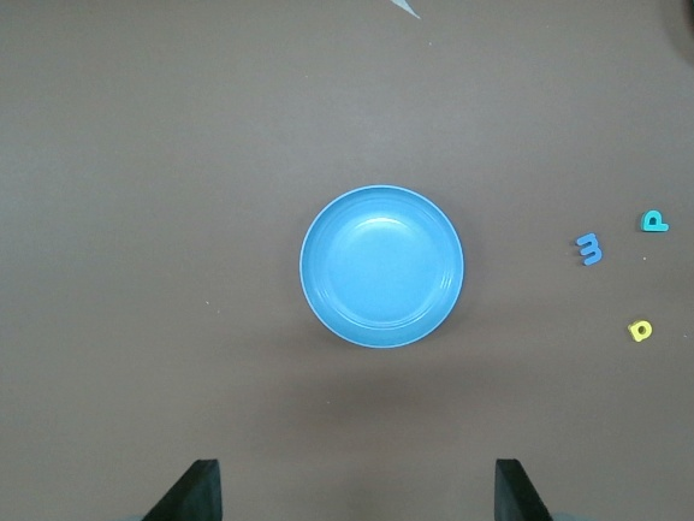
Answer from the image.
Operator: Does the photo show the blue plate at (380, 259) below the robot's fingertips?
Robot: No.
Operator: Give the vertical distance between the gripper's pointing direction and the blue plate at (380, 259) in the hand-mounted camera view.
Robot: Aligning the fingers with the blue plate at (380, 259), as seen in the wrist camera, takes a vertical move of 6.8 centimeters up.
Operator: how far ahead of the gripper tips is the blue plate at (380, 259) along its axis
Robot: Counting only the direction the gripper points, the blue plate at (380, 259) is ahead of the jaw tips by 42.2 centimeters.
